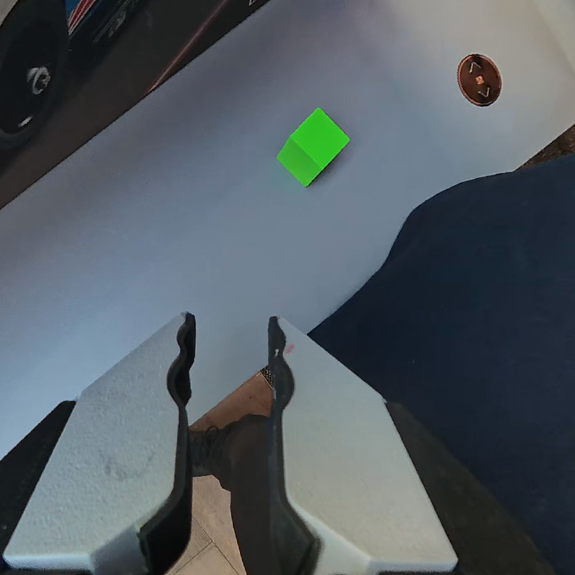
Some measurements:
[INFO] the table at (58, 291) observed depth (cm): 21
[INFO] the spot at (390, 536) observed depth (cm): 6
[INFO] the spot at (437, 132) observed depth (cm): 31
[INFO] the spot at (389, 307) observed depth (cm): 23
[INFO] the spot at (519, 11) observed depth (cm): 36
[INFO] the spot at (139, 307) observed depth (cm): 22
